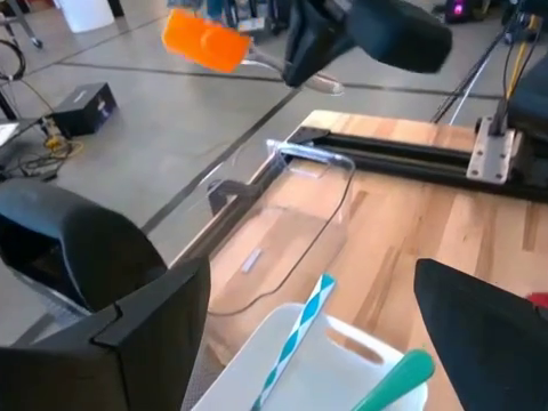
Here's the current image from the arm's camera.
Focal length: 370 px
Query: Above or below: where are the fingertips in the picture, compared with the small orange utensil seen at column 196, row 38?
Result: below
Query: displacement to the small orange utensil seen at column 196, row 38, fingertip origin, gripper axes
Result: left: 2.6 in, up: 3.1 in, forward: 7.0 in
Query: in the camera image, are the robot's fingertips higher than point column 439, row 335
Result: yes
